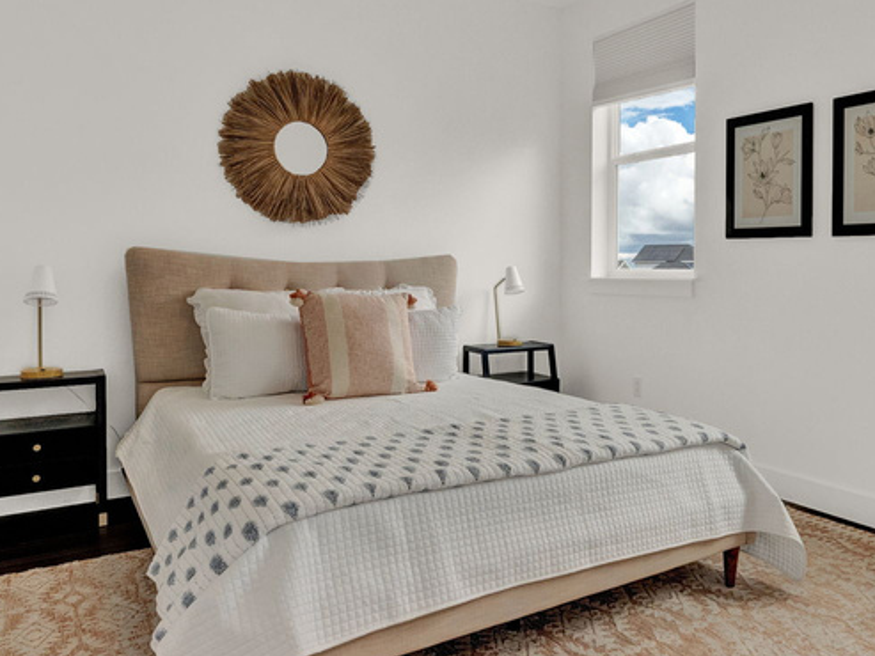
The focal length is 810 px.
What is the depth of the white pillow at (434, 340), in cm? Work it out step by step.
Edge pixels: (437, 307), (437, 383)
True size: about 34.0 cm
Apparent size = 383 - 307 = 76 px
Depth = focal length * true size / apparent size = 810 * 34.0 / 76 = 362.4 cm
